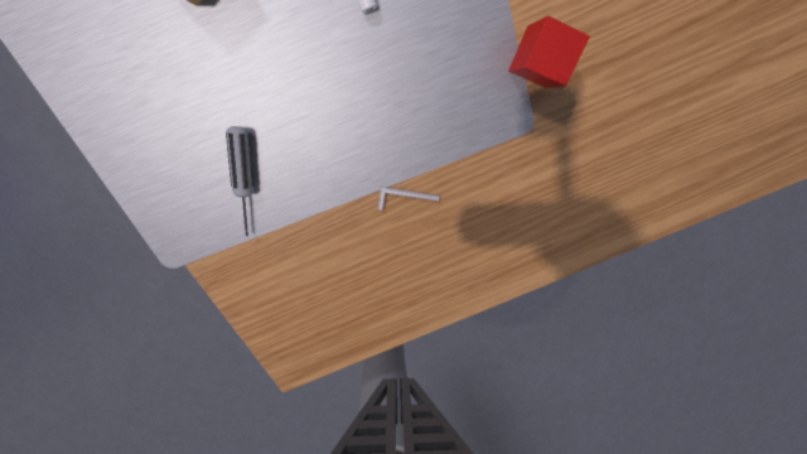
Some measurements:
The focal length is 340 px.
Operator: Compute the distance from the fingertips to the point at (206, 182). A rough figure will do.
Robot: 0.34 m
Operator: does the tool need to go right to center on the block located at (549, 52)
Robot: yes
Operator: sideways + vertical offset from gripper axis to the screwdriver
A rough figure will do.
Robot: left by 0.15 m / up by 0.04 m
Operator: The hex key sideways from the fingers: how far? A rough figure will do.
Robot: right by 0.01 m
Operator: Estimate how far the point at (247, 172) sits to the left or right of the gripper tips. A rough figure will do.
Robot: left by 0.15 m
Operator: Is the point at (473, 13) positioned to the left or right of the gripper in this frame?
Robot: right
